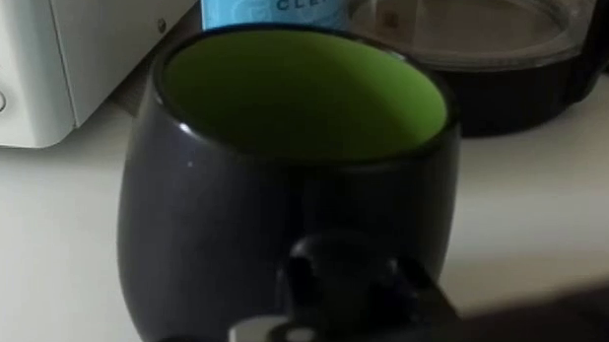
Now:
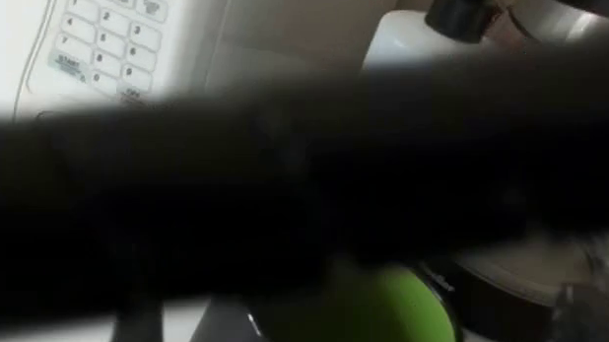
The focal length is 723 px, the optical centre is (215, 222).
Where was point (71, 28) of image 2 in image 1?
out of view
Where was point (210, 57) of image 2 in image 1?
out of view
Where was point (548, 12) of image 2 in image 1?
out of view
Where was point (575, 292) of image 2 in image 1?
on the gripper
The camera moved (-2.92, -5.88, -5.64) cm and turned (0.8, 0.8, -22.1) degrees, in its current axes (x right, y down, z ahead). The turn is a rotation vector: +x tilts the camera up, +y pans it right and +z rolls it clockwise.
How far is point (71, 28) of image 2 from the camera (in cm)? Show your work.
In image 1: out of view, so can't triangulate
Estimated depth ≈ 38.2 cm
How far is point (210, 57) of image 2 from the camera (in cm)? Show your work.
In image 1: out of view, so can't triangulate
Estimated depth ≈ 38.2 cm
